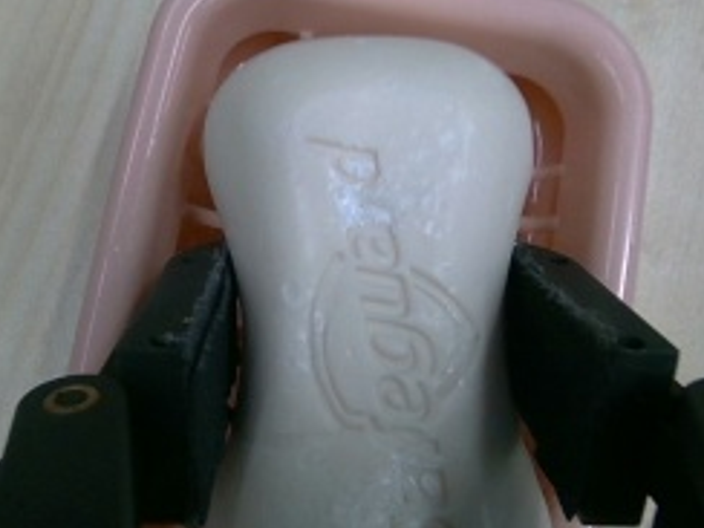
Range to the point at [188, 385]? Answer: About 6.7cm.
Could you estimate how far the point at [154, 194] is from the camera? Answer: I'd say 10.1cm.
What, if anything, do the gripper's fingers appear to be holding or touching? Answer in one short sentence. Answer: The fingers appear to be gripping the white bar of soap by its sides.
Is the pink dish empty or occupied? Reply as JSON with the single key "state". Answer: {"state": "occupied"}
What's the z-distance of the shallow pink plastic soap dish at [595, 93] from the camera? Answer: Roughly 10.4cm from the viewpoint.
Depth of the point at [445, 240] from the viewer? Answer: 7.6cm.
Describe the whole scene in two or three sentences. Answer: A white bar of soap with embossed lettering lies in a pink plastic soap dish on a pale, wood-like surface. Two black gripper fingers reach in from the bottom of the view, one on each side of the soap.
